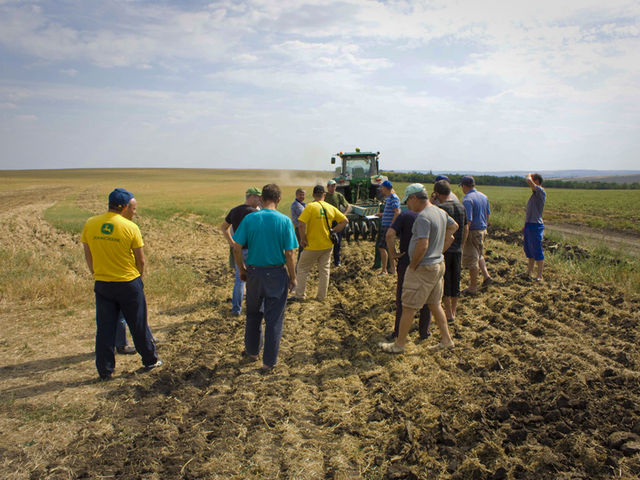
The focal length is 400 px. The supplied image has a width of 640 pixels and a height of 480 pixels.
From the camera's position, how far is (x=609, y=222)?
58.9ft

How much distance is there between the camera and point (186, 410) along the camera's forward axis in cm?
350

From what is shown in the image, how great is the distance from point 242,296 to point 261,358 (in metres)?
1.51

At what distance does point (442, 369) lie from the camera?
13.5ft

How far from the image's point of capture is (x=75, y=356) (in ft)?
15.1

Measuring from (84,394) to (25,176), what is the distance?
8441cm

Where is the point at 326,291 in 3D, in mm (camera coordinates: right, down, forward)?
(113, 859, 6645)

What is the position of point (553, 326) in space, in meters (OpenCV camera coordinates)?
(2.82, 1.05, 4.83)

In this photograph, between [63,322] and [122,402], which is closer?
[122,402]

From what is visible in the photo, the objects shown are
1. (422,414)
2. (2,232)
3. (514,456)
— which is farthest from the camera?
(2,232)

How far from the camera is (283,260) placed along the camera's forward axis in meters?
4.09

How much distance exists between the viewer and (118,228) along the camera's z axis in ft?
12.5

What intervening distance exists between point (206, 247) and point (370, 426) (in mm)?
9413

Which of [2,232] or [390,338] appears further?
[2,232]

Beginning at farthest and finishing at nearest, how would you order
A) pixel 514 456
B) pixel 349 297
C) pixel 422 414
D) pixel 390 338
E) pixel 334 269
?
pixel 334 269
pixel 349 297
pixel 390 338
pixel 422 414
pixel 514 456

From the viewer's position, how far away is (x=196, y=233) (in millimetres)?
14430

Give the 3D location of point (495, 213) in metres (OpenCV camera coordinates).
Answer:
(7.69, -1.17, 17.48)

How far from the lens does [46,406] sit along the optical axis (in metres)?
3.53

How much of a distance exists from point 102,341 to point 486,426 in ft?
11.6

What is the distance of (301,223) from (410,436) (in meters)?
3.69

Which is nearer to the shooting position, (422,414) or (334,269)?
(422,414)

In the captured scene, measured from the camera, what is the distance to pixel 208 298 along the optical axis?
22.3ft

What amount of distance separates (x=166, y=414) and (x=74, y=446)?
679 mm
